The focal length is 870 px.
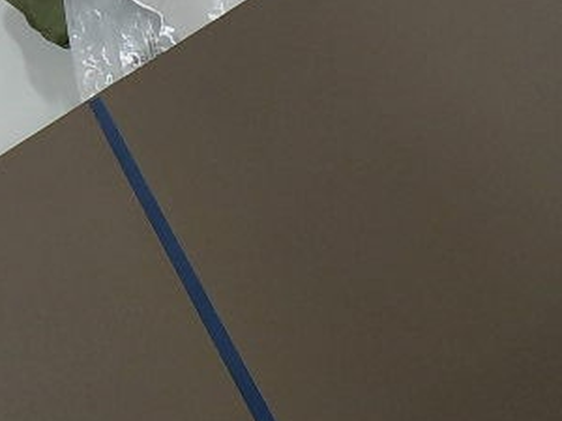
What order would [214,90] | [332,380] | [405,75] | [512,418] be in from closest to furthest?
[512,418] < [332,380] < [405,75] < [214,90]

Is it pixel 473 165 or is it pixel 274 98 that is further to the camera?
pixel 274 98

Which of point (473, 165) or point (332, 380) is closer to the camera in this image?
point (332, 380)

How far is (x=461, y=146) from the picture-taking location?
53.2 centimetres

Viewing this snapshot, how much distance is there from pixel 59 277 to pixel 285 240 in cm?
15.3

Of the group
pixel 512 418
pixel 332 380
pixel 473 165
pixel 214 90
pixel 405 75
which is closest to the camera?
pixel 512 418

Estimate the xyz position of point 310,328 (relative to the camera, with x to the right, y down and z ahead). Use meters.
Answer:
(0.017, 0.069, 0.509)

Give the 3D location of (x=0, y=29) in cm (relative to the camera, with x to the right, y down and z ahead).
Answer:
(-26.7, -17.4, 84.9)

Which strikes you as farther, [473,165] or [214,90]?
[214,90]

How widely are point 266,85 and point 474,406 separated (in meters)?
0.259

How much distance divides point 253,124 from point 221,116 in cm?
2.5

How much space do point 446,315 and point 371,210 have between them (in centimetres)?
8.2

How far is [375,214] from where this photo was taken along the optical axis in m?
0.529

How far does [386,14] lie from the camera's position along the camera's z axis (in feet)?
1.943

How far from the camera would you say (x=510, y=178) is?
0.514m

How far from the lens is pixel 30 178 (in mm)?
617

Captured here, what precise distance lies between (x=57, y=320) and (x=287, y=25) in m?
0.254

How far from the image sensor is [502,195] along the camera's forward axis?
1.675 feet

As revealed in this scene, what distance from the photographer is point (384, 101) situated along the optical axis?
1.844 ft

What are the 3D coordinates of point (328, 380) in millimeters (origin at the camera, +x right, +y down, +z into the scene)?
(27, 97, 492)

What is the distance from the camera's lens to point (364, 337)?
49.6cm

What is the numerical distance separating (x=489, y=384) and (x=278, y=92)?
0.243 m

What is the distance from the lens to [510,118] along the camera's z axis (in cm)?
53.1
